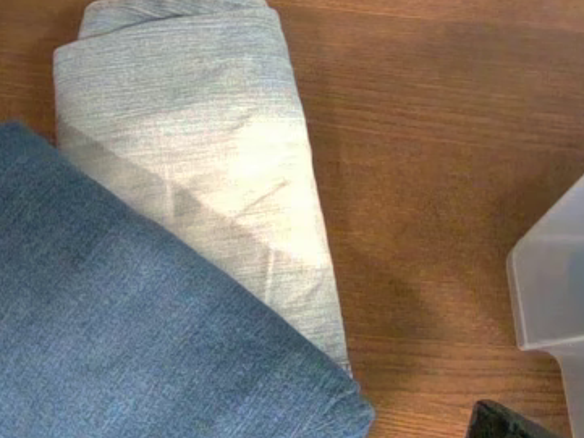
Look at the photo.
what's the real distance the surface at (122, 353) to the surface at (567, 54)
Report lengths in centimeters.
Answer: roughly 37.2 centimeters
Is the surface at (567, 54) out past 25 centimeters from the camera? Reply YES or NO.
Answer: YES
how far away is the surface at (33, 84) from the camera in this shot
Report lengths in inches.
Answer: The surface at (33, 84) sits about 14.3 inches away.
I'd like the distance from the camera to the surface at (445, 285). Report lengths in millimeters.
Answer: Roughly 331 millimeters.
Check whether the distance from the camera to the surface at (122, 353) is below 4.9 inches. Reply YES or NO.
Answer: NO
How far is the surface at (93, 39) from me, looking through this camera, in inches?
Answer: Looks like 11.9 inches.
